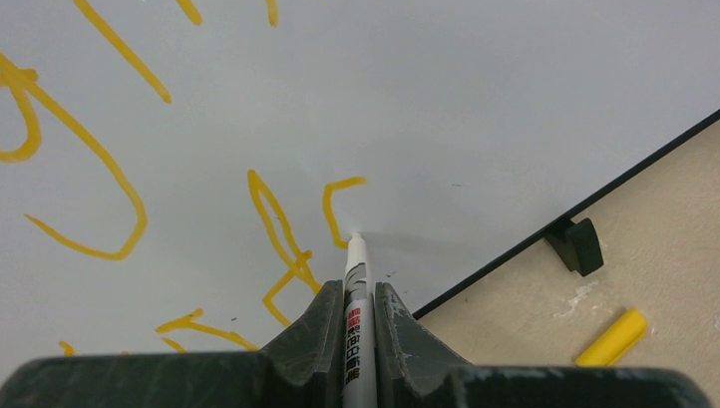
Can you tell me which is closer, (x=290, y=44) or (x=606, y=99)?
(x=290, y=44)

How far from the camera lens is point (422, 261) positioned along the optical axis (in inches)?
8.19

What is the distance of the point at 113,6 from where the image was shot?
131mm

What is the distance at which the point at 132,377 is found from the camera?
32 millimetres

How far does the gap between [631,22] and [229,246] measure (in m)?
0.187

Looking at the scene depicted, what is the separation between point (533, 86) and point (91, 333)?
0.214m

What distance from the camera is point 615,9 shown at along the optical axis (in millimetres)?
169

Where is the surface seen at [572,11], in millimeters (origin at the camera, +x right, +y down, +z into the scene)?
(82, -74, 166)

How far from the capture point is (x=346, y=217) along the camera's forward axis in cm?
18.6

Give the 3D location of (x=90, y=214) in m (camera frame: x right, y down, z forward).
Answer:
(-0.100, 0.004, 0.160)

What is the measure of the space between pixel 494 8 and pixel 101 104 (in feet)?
0.459

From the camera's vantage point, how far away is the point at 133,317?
18.7cm

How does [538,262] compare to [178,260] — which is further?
[538,262]

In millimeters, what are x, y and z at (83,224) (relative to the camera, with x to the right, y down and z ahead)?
(-103, 8, 162)

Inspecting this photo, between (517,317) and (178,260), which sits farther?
(517,317)

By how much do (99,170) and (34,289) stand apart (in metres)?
0.061

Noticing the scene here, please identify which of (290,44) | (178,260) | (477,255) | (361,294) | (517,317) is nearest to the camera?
(361,294)

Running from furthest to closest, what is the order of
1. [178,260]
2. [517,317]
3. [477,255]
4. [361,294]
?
[517,317] → [477,255] → [178,260] → [361,294]

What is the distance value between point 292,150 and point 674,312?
212mm

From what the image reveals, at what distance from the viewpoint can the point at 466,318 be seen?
24.1 cm

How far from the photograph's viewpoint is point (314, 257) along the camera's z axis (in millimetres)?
193

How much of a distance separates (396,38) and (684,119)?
0.150m

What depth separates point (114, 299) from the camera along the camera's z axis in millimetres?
180
